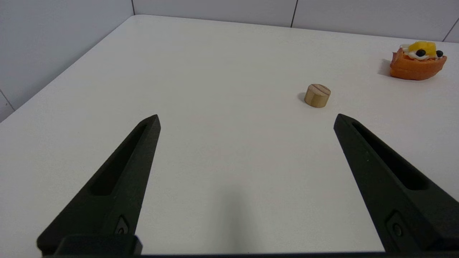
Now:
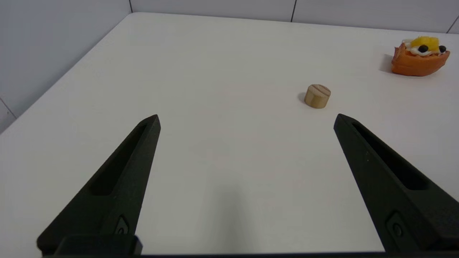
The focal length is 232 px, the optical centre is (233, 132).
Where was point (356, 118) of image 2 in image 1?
[356, 118]
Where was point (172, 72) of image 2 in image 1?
[173, 71]
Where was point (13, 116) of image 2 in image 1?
[12, 109]
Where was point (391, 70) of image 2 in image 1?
[389, 73]
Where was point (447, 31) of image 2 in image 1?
[443, 39]
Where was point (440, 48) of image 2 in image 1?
[437, 52]
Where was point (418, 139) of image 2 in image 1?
[417, 140]
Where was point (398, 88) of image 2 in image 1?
[397, 91]
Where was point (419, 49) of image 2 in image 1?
[417, 53]
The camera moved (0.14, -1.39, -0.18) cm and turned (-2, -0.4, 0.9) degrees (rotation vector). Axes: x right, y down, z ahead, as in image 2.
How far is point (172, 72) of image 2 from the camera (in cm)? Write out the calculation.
Same point in image 1: (173, 71)
Lens distortion: small
With the camera's turn undone = (173, 71) rotated by (2, 0.4, -0.9) degrees = (173, 63)
Disparity in y = 63 - 72 = -9 px, too small to triangulate
Estimated depth: about 37.4 cm
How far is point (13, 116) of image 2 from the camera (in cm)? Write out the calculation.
Same point in image 1: (12, 109)
Lens distortion: small
With the camera's turn undone = (12, 109) rotated by (2, 0.4, -0.9) degrees = (14, 104)
Disparity in y = 104 - 116 = -12 px
Pixels from centre = 104 - 132 = -28 px
Depth = (focal length * move down - pixels from centre * move ahead) / disparity = (232 * (-1.39) - (-28) * (-0.18)) / (-12) = (-322.48 - 5.04) / (-12) = -327.52 / (-12) = 27.3 cm
